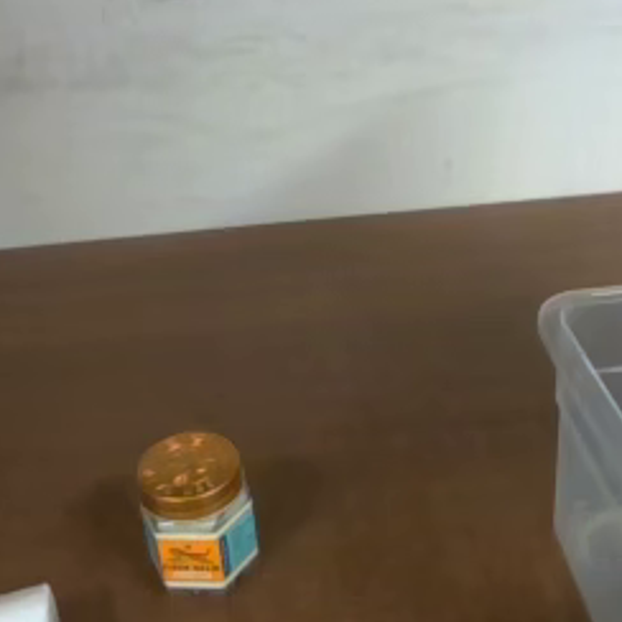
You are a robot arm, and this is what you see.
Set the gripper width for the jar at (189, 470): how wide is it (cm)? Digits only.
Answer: 3.9
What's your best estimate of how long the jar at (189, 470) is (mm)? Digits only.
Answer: 59
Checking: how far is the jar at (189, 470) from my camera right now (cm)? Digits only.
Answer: 29.9
